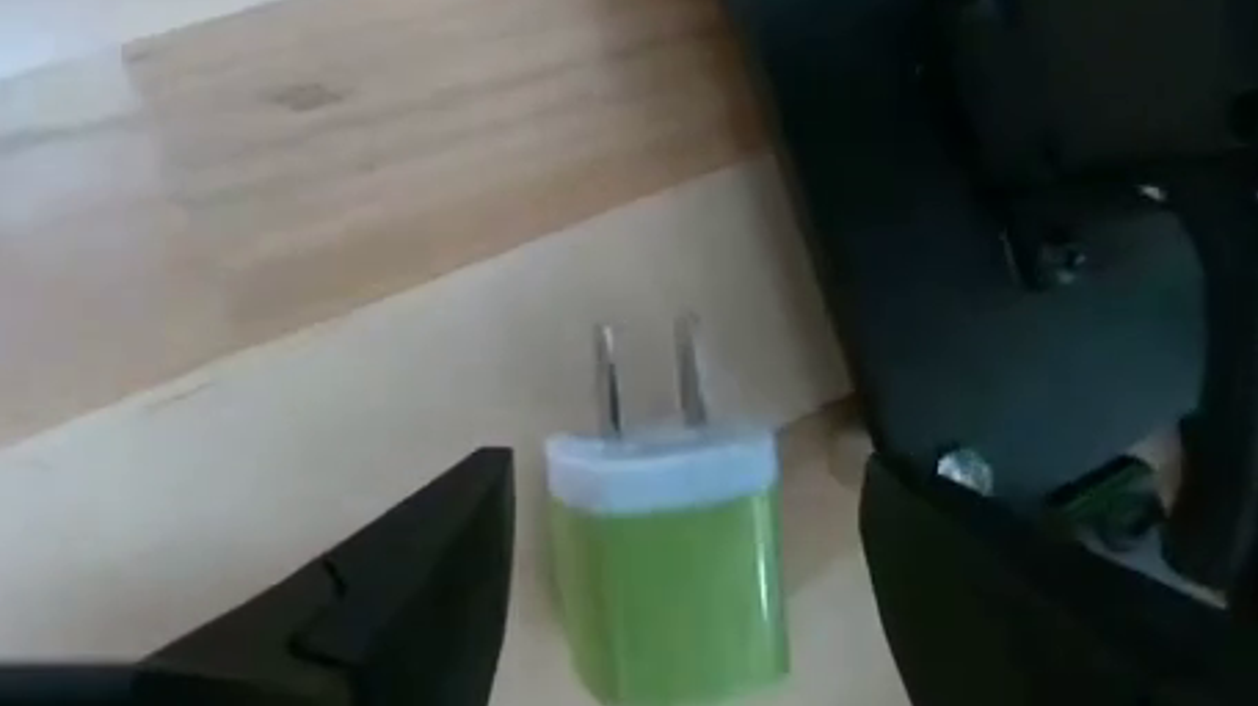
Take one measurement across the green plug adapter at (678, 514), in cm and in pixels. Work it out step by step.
Real span ≈ 3.2 cm
Edge pixels: (553, 522), (776, 509)
Span in pixels = √((776 - 553)² + (522 - 509)²) = 223 px
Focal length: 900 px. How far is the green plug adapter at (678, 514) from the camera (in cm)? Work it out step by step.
Depth = focal length × real span / span in pixels = 900 × 3.2 / 223 = 12.9 cm
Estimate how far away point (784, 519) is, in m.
0.16
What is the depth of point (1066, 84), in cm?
10.5
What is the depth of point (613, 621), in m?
0.12
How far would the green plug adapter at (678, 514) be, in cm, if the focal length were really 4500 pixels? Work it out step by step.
Depth = focal length × real span / span in pixels = 4500 × 3.2 / 223 = 64.6 cm
